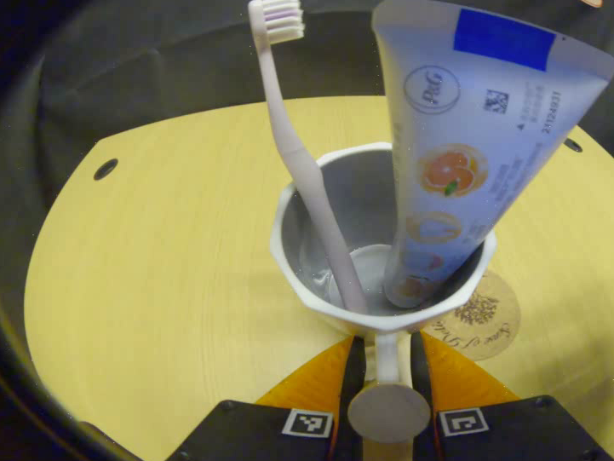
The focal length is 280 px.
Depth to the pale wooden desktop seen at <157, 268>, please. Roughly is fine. 24cm, roughly.
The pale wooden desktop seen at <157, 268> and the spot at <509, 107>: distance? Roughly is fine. Around 29cm, point to point.
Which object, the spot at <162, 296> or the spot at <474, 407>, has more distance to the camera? It would be the spot at <162, 296>.
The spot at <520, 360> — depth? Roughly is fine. About 14cm from the camera.
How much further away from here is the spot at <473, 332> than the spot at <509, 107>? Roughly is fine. Close to 13cm.
